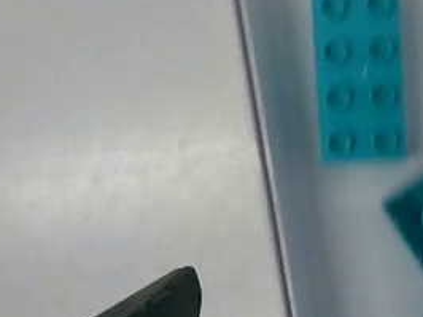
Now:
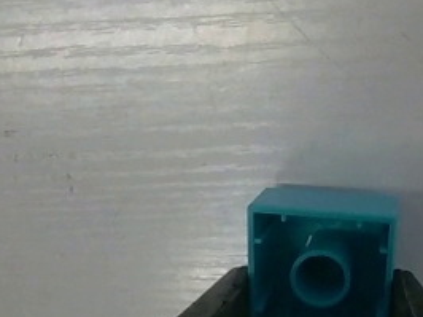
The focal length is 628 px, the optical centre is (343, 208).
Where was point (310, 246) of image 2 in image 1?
moved
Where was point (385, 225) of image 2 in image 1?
moved
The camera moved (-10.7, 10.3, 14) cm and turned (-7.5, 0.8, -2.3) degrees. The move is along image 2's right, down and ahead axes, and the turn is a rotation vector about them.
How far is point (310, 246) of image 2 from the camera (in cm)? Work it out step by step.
Match in image 1: it moved, so can't triangulate
Depth ≈ 13.7 cm
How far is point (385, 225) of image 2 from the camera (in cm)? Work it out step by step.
Match in image 1: it moved, so can't triangulate
Depth ≈ 14.1 cm
